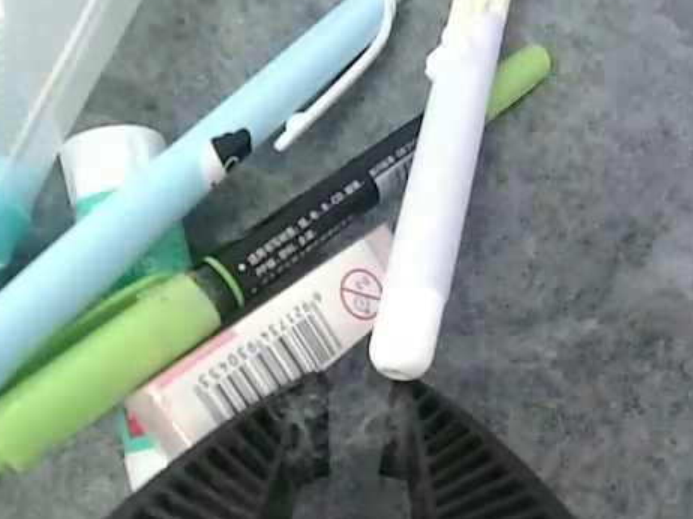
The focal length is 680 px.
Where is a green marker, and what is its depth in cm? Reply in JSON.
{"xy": [110, 363], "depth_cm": 12.0}
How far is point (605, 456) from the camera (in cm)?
15.1
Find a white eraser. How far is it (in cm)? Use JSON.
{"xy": [269, 363], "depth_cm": 12.6}
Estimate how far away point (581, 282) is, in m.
0.157
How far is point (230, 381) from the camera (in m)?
0.125
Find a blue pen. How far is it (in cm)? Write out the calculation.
Position in the image: (141, 227)
Edge pixels: (117, 186), (160, 236)
Size in pixels = √((160 − 117)² + (236 − 186)²) = 66 px
True size ≈ 1.2 cm
Distance from the camera = focal length × true size ÷ size in pixels = 680 × 1.2 ÷ 66 = 12.4 cm
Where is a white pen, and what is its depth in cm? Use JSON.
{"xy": [447, 185], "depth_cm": 13.3}
